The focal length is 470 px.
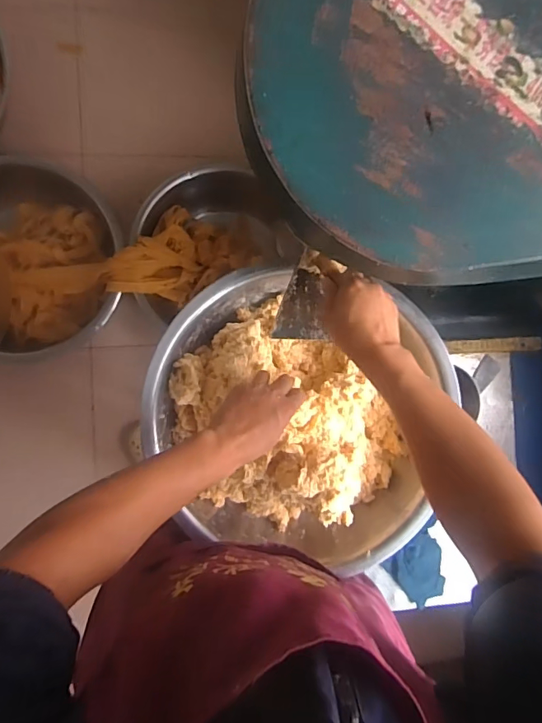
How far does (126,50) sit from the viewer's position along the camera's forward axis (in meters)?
1.447

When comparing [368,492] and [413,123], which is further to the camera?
[368,492]

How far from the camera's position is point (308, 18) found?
12.48 inches

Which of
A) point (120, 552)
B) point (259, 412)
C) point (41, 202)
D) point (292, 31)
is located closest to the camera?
point (292, 31)

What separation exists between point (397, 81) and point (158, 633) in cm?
42.2

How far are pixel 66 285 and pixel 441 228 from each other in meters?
1.236

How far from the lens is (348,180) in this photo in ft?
1.084

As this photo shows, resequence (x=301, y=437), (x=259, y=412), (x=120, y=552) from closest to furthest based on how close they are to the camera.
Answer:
(x=120, y=552), (x=259, y=412), (x=301, y=437)

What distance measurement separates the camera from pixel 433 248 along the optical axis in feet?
1.118

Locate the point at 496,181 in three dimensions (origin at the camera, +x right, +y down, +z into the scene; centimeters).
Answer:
(16.7, -13.4, 34.6)

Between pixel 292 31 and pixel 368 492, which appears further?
pixel 368 492

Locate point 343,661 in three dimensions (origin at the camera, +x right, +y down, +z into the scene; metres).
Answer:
(0.042, 0.177, 0.274)

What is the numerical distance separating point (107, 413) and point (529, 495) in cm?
128.7

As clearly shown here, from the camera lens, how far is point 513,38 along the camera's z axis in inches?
13.50

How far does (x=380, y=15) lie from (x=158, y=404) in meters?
0.492

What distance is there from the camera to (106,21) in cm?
143.3

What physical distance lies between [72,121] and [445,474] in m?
1.478

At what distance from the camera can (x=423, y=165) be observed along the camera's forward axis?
1.108ft

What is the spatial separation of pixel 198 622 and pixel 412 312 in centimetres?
50.9

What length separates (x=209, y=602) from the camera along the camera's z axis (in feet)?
1.135

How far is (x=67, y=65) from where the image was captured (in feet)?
4.580

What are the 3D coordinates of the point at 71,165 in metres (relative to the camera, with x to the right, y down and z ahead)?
(-0.613, -0.603, 1.428)

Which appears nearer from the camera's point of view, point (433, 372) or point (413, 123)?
point (413, 123)
